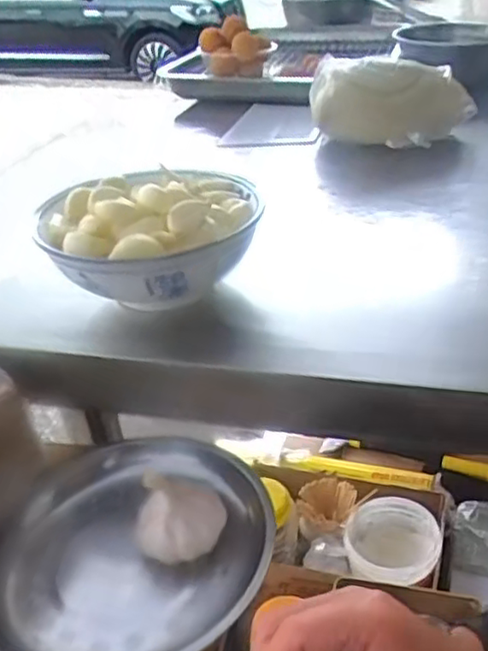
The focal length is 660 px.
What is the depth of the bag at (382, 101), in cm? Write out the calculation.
Endpoints: (309, 93), (476, 111)
Real size ≈ 18.6 cm
Size in the image = √((476 − 309)² + (111 − 93)²) = 168 px
Depth = focal length × real size / size in the image = 660 × 18.6 / 168 = 73.1 cm
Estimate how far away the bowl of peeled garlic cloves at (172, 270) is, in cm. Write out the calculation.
Endpoints: (33, 237), (253, 237)
Real size ≈ 15.7 cm
Size in the image = 253 − 33 = 220 px
Depth = focal length × real size / size in the image = 660 × 15.7 / 220 = 47.1 cm
